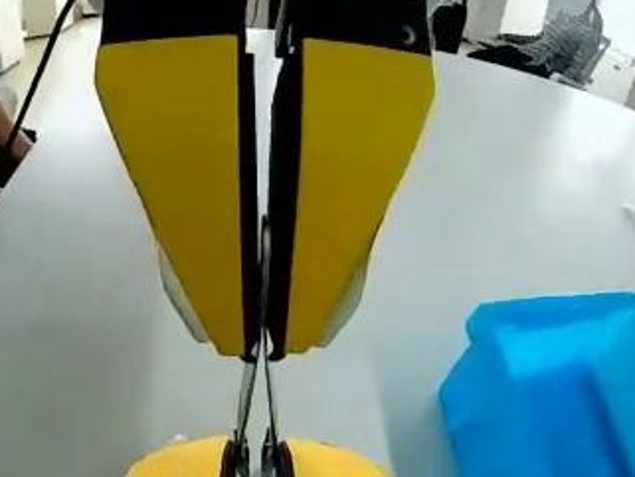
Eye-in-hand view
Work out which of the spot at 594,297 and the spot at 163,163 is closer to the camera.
The spot at 163,163

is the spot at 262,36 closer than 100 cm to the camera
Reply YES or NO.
YES

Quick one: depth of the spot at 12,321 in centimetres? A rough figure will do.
16 cm

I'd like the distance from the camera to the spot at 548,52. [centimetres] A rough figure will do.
179 cm

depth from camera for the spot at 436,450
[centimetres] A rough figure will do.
16 cm

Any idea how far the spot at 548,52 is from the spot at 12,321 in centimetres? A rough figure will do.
236 cm

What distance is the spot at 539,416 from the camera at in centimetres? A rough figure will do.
17 cm

